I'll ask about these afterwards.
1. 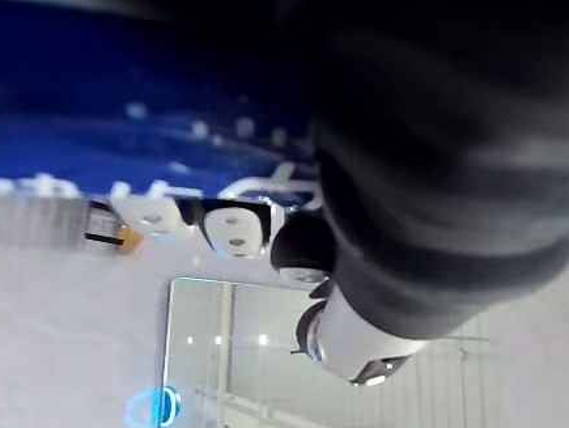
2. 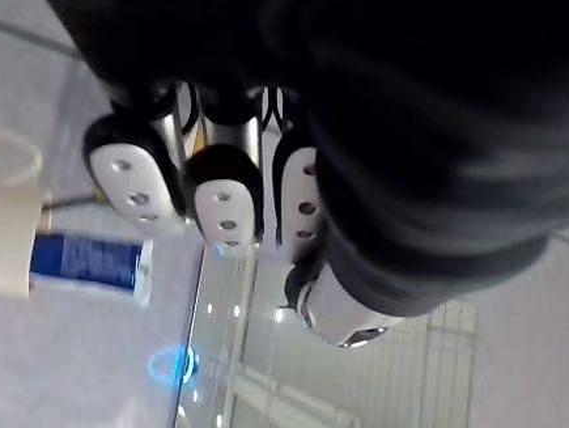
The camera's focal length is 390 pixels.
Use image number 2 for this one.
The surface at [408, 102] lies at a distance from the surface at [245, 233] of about 2.4 inches.
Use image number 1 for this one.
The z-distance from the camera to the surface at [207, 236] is 4.5 inches.
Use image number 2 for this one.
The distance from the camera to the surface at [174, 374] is 21.7 inches.
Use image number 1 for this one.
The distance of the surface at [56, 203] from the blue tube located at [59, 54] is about 17.2 inches.
